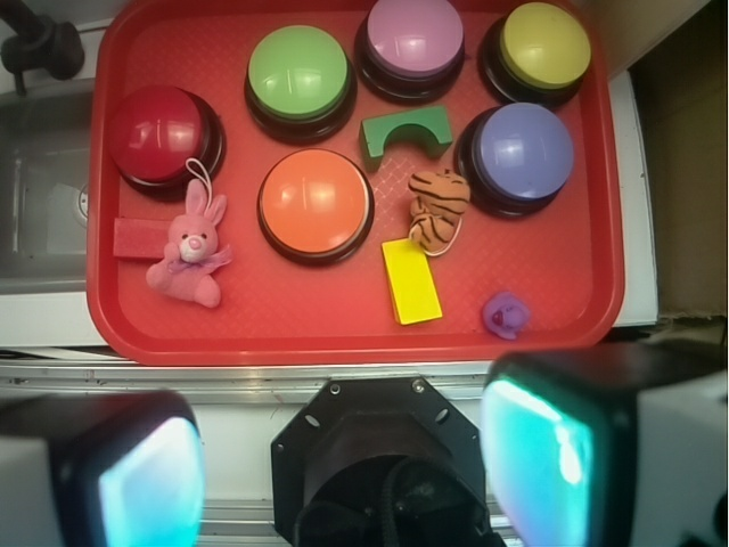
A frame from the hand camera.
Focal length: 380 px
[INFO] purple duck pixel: column 507, row 313
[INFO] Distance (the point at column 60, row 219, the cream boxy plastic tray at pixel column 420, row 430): can't see any cream boxy plastic tray
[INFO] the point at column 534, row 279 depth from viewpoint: 29.2 cm
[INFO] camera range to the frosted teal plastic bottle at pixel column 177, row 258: frosted teal plastic bottle not visible
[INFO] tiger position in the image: column 439, row 207
